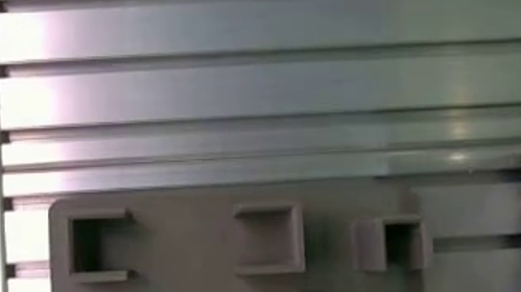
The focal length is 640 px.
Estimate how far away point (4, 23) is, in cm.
38.3
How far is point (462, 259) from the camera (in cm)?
38.0
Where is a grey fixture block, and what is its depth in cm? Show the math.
Location: (388, 241)
Endpoints: (353, 245), (430, 241)
Span in pixels = sqrt((430 - 353)^2 + (245 - 241)^2) = 77 px
Physical span ≈ 4.4 cm
Depth = focal length * physical span / span in pixels = 640 * 4.4 / 77 = 36.6 cm
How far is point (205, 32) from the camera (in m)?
0.384
